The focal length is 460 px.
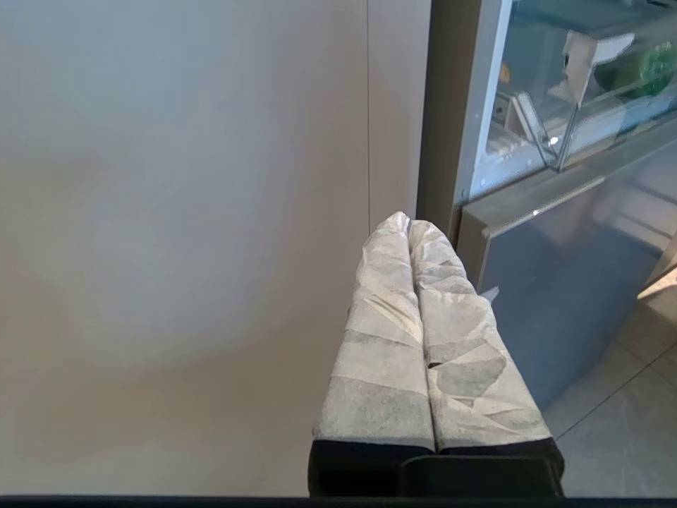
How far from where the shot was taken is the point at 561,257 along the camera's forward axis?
631 millimetres

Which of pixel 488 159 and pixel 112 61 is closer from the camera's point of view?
pixel 112 61

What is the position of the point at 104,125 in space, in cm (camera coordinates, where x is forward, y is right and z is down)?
(30.7, -15.2, -8.4)

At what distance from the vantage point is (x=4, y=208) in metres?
0.31

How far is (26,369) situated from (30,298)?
0.235 ft

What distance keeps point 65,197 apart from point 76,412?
0.725 ft

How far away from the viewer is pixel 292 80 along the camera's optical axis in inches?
13.83

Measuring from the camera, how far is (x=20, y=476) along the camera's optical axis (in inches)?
17.39

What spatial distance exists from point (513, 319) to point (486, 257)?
206 millimetres

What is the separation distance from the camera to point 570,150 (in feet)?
1.97

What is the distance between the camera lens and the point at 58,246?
33.7cm

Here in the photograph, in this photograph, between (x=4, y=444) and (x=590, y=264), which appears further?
(x=590, y=264)

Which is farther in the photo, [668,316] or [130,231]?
[668,316]

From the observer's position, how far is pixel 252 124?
0.36m

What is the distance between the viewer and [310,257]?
471mm

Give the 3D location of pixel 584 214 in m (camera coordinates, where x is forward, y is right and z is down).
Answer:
(0.591, 0.332, -0.054)

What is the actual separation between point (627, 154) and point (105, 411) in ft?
2.32

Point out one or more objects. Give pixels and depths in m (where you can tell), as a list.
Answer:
- drawer wall (551,135): 0.572 m
- pepper (636,69)
